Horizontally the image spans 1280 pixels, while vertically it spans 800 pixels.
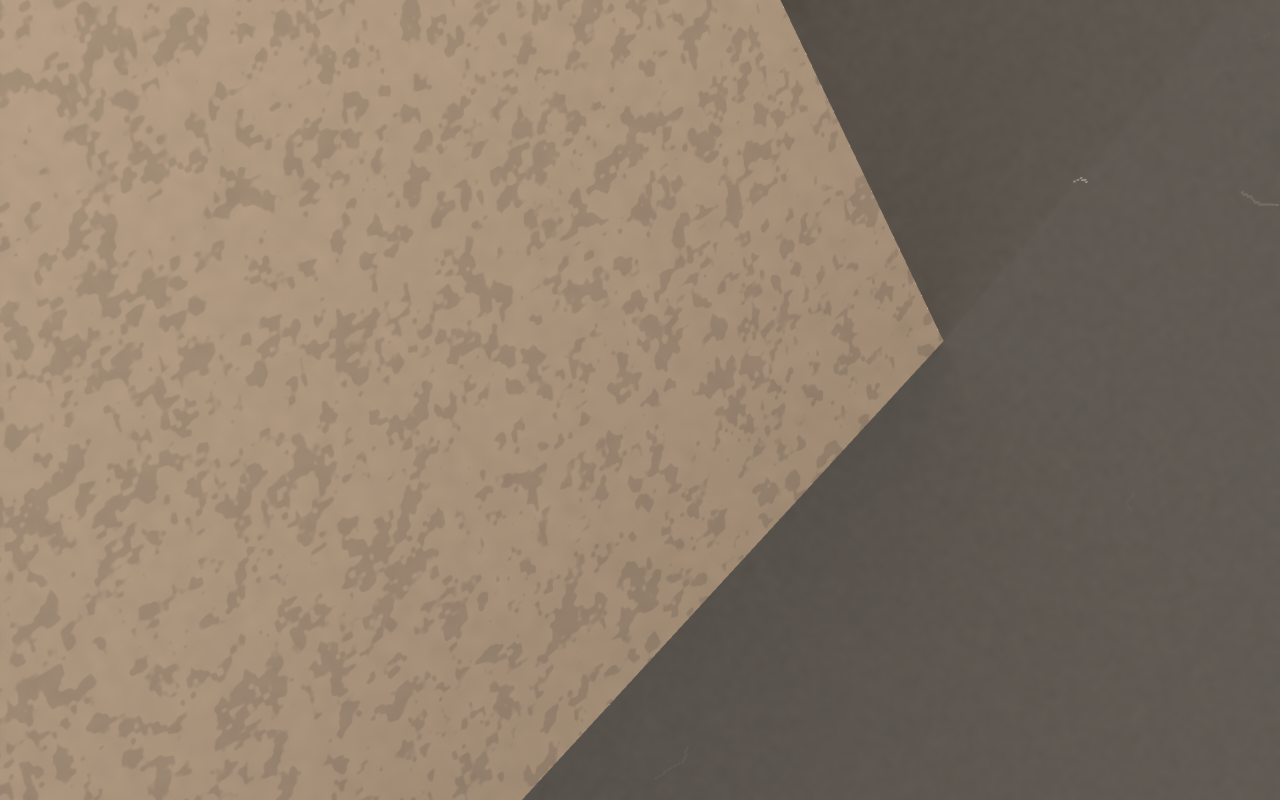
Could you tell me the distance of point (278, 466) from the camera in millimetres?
456

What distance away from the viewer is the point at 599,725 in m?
0.505

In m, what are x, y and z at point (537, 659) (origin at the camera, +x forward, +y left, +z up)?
(0.495, 0.014, -0.034)

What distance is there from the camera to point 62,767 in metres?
0.447

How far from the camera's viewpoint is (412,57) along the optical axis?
0.453 meters

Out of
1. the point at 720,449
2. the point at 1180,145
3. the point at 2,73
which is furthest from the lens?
the point at 1180,145

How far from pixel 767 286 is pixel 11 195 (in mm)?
123

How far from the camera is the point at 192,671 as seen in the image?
1.497 feet

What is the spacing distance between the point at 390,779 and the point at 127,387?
2.90 inches

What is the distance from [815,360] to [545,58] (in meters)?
0.071

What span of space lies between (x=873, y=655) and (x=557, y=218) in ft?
0.238

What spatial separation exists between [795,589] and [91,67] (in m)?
0.136

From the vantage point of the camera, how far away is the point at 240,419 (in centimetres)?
45.0

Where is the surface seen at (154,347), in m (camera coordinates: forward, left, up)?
(0.439, 0.057, 0.006)

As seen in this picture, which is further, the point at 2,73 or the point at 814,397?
the point at 814,397

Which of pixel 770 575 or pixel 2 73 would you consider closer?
pixel 2 73

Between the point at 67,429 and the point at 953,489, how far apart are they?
13.4 cm

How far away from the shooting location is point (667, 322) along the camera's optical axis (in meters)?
0.494

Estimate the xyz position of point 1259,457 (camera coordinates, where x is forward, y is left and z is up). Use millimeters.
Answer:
(492, -81, -8)

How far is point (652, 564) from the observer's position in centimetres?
50.5

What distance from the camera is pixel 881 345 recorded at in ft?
1.718

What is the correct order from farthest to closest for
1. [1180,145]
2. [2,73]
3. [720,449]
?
[1180,145]
[720,449]
[2,73]
